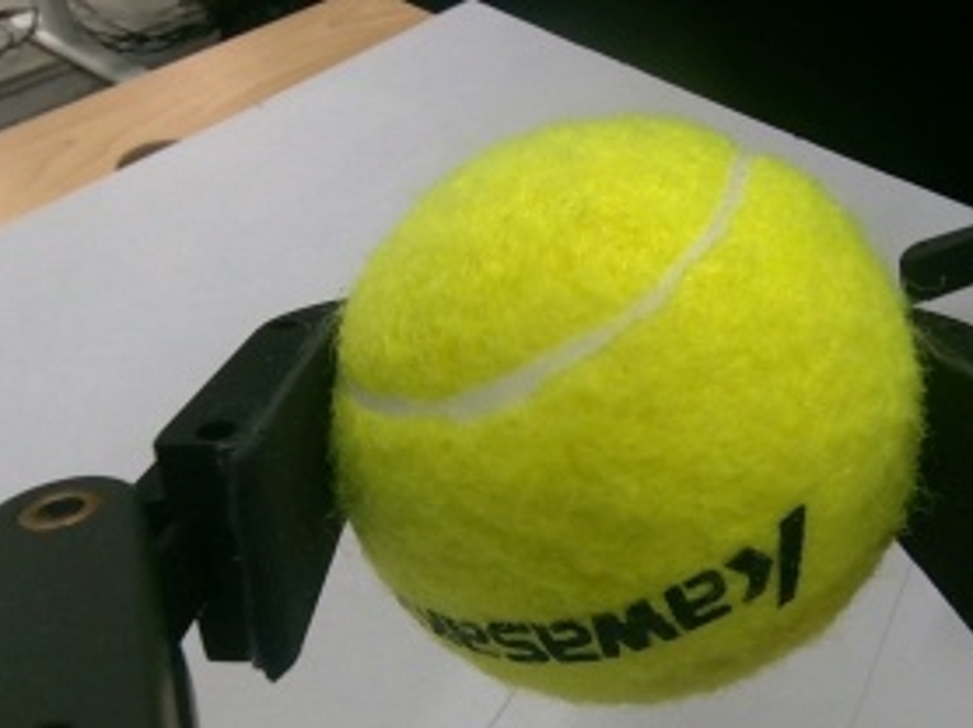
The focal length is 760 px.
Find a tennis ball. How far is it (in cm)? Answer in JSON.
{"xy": [628, 379], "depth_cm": 7.3}
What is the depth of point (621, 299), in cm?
7.3
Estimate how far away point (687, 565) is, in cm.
7.7
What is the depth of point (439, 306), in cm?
7.9
